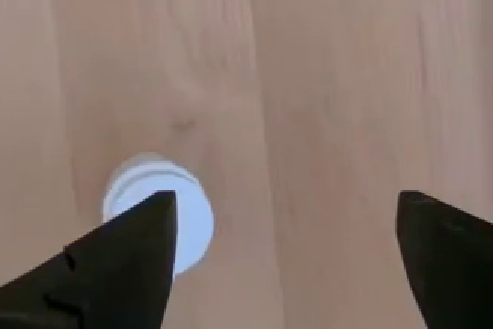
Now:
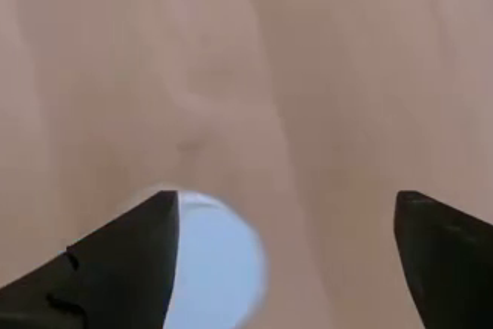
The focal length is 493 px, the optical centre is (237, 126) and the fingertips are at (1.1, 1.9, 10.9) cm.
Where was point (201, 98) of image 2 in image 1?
[196, 87]
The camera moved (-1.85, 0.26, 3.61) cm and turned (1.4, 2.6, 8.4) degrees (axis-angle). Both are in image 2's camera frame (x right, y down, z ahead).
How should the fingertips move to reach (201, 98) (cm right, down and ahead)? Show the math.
Same point in image 1: (196, 87)
Lens distortion: small
Corrected for the turn = (196, 87) rotated by (-1.4, -2.6, -8.4) degrees = (169, 107)
Shift in x = 169 - 201 = -32 px
Pixels from centre = 169 - 237 = -68 px
Depth = (focal length * move right - pixels from centre * move ahead) / shift = (493 * (-1.85) - (-68) * 3.61) / (-32) = (-912.05 - (-245.48)) / (-32) = -666.57 / (-32) = 20.8 cm
Right of the camera = (x - centre x) * depth / focal length = (201 - 237) * 20.8 / 493 = -1.5 cm
Down from the camera = (y - centre y) * depth / focal length = (98 - 126) * 20.8 / 493 = -1.2 cm
Offset = (right, down, depth) - fingertips = (-1.5, -1.2, 20.8) - (1.1, 1.9, 10.9) = (-2.6, -3.1, 9.9) cm
Would closing now pinch that exact spot? no
